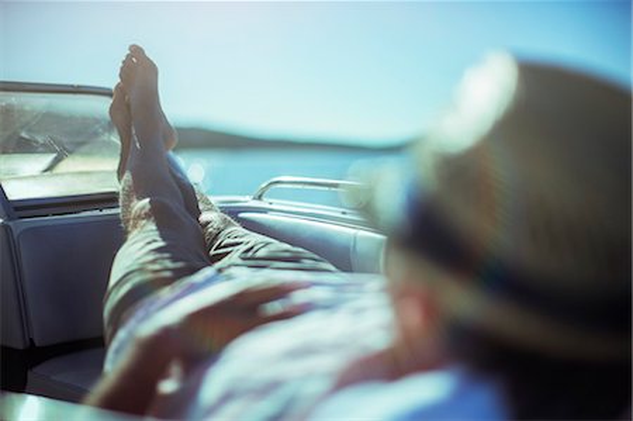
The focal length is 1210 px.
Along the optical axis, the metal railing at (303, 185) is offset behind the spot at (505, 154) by 1.63 meters.
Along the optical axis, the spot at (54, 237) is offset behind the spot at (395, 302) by 1.05 meters.
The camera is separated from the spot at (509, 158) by 2.22 meters.
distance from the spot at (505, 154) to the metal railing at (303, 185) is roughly 1.68 meters
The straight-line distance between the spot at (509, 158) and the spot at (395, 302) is 0.39 meters.
